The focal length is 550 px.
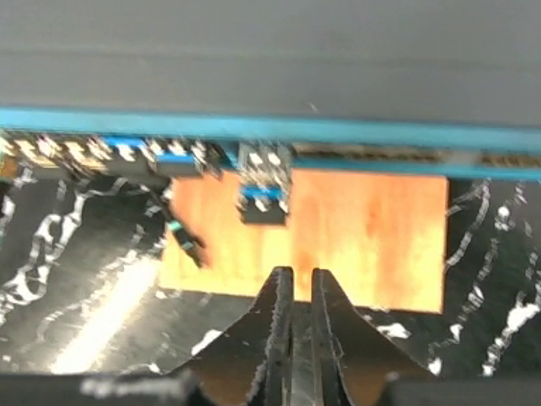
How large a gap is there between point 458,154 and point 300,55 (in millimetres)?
53

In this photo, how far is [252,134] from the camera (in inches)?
5.54

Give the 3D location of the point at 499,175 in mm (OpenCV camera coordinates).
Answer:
(71, -9, 167)

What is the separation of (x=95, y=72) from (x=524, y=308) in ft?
1.290

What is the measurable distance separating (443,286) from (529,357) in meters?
0.087

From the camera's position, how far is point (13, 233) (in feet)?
1.552

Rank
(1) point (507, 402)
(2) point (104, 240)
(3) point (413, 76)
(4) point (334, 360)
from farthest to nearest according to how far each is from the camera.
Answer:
(2) point (104, 240) → (3) point (413, 76) → (4) point (334, 360) → (1) point (507, 402)

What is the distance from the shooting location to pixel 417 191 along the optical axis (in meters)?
0.438

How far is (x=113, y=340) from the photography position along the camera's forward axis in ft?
1.479

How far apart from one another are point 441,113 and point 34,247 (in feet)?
1.363

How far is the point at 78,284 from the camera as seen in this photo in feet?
1.513

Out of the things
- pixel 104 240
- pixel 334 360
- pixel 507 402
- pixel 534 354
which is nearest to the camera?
pixel 507 402

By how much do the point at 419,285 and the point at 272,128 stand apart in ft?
1.047

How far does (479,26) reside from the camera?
0.446ft

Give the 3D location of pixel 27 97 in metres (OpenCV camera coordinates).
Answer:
(-0.063, -0.027, 0.148)

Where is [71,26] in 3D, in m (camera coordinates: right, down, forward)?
(-0.053, -0.047, 0.150)

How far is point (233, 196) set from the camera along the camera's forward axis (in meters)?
0.450

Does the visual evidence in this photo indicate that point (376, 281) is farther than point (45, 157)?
Yes

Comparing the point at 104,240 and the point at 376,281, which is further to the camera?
the point at 104,240

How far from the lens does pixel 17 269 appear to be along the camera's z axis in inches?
18.40

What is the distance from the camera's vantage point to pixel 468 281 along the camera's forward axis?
435 millimetres

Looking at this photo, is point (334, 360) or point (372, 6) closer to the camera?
point (334, 360)

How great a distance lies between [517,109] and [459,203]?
0.329 metres
